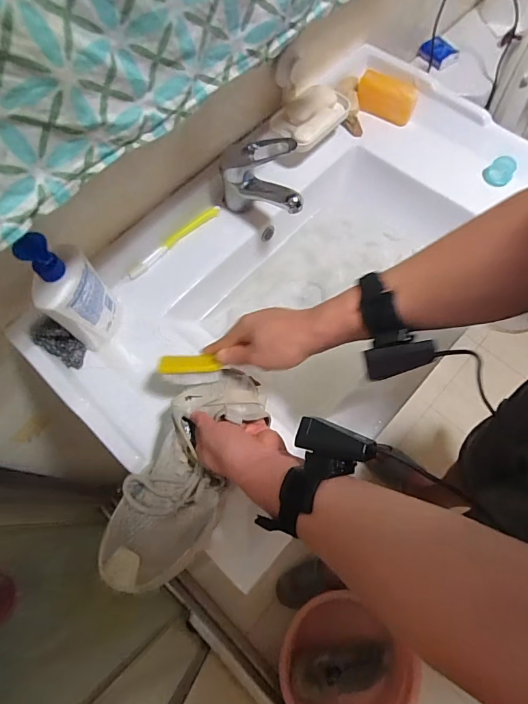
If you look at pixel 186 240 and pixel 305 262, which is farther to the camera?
pixel 305 262

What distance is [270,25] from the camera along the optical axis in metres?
0.359

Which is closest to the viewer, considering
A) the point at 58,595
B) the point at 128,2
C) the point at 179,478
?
the point at 128,2

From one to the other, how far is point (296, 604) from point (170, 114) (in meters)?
1.251

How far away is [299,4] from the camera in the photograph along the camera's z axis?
0.364 meters

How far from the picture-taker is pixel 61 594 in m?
1.047

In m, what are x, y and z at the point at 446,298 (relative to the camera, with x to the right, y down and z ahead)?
(0.161, -0.047, 0.357)

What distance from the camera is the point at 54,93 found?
269 millimetres

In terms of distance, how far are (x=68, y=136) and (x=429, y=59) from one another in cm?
95.8

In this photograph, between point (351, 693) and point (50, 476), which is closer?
point (50, 476)

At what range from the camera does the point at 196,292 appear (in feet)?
2.181

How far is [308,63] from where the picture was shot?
827 millimetres

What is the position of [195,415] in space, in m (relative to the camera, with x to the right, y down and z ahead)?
(-0.082, 0.077, 0.486)

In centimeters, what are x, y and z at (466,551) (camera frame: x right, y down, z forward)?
(12.5, 12.4, 25.1)

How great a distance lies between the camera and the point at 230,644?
107.4 centimetres

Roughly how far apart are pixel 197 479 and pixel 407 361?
10.60 inches

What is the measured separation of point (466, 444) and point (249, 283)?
0.600 meters

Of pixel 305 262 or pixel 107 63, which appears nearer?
pixel 107 63

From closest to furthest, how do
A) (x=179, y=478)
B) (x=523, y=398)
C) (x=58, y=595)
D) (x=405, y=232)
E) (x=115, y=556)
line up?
(x=115, y=556) → (x=179, y=478) → (x=523, y=398) → (x=405, y=232) → (x=58, y=595)

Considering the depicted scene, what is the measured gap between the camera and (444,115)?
71.0 cm

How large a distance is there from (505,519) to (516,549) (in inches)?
14.05

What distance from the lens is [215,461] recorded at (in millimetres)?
422

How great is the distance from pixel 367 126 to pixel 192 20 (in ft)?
1.690
